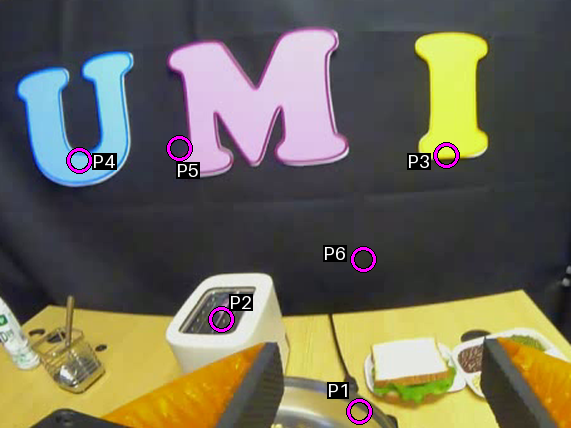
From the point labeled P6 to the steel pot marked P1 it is 0.587 m.
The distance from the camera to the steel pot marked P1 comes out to 0.400 m.
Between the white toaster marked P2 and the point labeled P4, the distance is 0.627 m.
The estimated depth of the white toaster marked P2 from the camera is 0.579 m.
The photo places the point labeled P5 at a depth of 0.919 m.
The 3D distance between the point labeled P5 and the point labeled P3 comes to 0.619 m.
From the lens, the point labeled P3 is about 0.880 m away.
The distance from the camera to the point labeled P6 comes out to 0.961 m.
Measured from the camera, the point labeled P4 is 0.923 m away.
